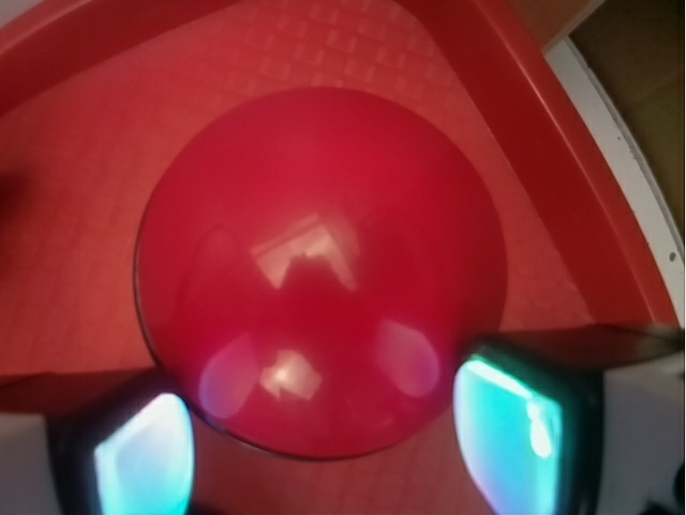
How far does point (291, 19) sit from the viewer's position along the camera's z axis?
0.361ft

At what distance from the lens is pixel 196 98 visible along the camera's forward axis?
0.341ft

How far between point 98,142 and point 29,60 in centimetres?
3.2

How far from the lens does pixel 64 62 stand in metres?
0.10

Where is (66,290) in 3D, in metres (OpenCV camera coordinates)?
(-0.072, 0.008, 0.094)

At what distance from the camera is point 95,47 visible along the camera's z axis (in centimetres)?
9.9

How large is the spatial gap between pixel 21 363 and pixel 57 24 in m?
0.10

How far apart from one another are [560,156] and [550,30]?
0.117 feet

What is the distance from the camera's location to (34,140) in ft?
0.32

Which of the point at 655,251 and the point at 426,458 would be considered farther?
the point at 655,251

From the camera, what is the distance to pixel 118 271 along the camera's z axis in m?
0.10

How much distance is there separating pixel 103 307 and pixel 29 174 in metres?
0.05

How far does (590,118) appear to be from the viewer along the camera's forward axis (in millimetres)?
121

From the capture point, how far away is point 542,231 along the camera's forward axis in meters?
0.11

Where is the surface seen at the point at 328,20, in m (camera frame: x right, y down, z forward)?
(0.001, -0.079, 0.111)

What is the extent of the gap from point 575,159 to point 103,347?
14.0cm

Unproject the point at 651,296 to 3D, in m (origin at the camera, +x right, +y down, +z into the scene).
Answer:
(0.093, 0.010, 0.092)

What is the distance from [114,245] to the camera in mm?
97

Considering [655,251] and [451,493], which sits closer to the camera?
[451,493]

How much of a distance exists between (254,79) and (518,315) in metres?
0.11
